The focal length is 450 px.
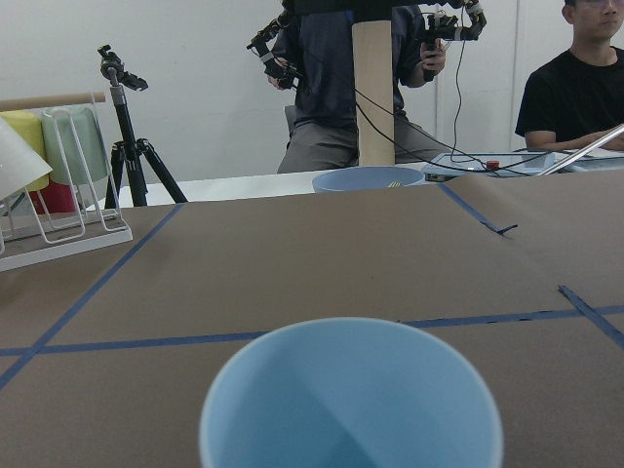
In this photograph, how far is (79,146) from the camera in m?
0.537

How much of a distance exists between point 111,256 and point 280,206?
23.7cm

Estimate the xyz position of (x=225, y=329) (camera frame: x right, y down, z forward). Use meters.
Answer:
(-0.065, 0.070, 0.341)

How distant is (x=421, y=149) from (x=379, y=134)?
0.324 m

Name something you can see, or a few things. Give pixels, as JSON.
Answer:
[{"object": "blue cup", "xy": [351, 406]}]

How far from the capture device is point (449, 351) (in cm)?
18.5

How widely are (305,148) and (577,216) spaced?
1085 millimetres

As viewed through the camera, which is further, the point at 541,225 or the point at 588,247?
the point at 541,225

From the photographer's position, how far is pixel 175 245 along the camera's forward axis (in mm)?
529

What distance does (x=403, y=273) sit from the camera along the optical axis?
0.407m

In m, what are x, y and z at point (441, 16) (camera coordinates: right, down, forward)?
(0.375, -0.643, 1.320)

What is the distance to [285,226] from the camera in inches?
21.95

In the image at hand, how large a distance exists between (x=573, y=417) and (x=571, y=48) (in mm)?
1745

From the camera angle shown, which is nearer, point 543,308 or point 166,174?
point 543,308

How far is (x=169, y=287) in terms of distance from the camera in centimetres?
41.9

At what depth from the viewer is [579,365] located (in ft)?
0.878

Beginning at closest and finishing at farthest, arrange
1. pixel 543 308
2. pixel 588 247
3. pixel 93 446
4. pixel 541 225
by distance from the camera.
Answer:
pixel 93 446
pixel 543 308
pixel 588 247
pixel 541 225

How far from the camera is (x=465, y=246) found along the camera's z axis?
1.489ft
